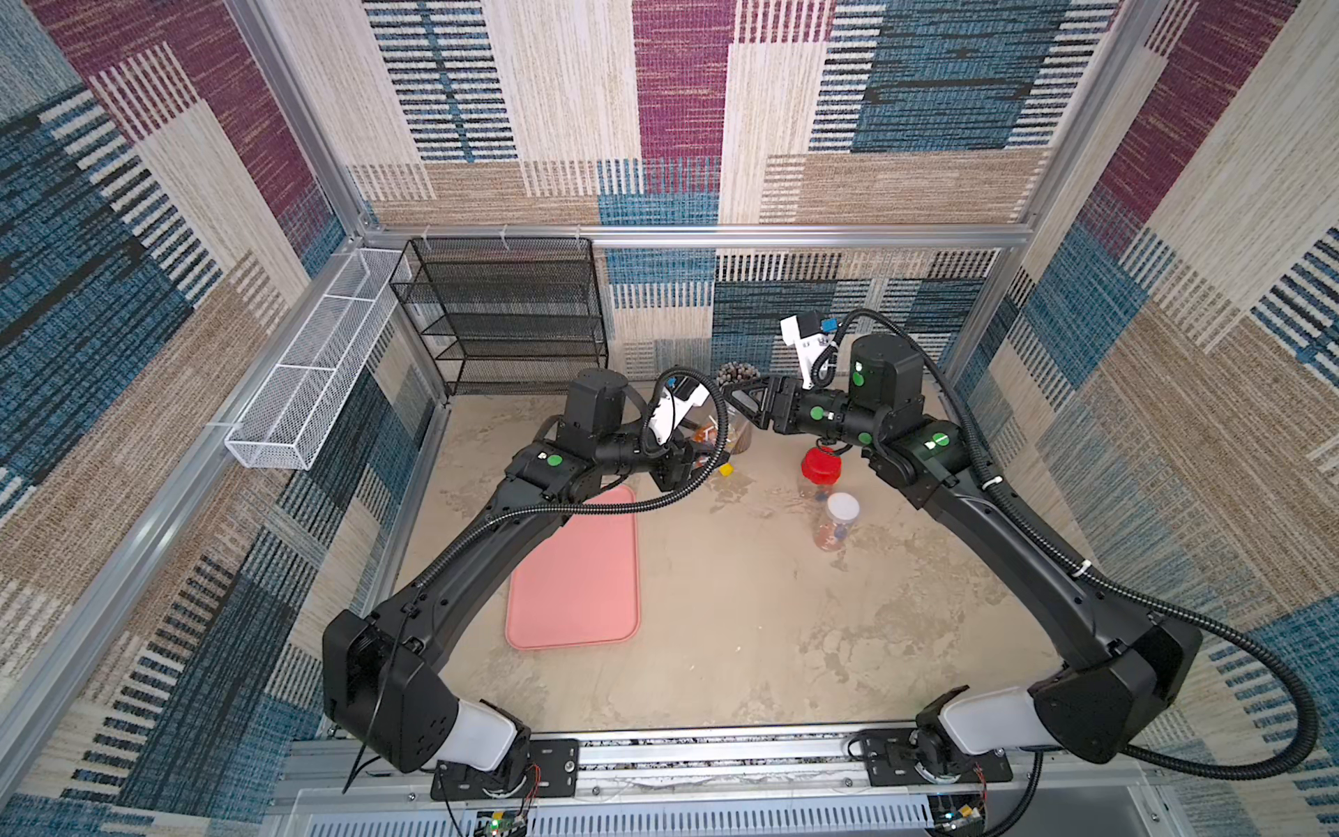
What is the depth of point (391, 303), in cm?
89.7
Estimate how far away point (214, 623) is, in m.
0.66
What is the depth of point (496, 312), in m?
1.12
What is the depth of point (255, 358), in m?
0.72
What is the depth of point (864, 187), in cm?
92.2
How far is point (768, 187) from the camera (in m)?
0.92
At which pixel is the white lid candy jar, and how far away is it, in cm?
(832, 536), 93.8 cm
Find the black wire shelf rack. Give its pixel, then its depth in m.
(492, 313), 1.115 m
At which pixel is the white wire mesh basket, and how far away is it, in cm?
(286, 427), 71.3 cm
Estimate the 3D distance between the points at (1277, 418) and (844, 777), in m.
0.68
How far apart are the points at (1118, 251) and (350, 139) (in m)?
1.19
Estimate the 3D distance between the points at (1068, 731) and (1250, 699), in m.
0.38
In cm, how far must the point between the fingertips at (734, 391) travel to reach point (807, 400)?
11.1
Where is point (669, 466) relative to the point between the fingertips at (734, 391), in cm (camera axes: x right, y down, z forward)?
-8.4, 9.4, -5.2
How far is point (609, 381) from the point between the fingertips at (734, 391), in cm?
18.1
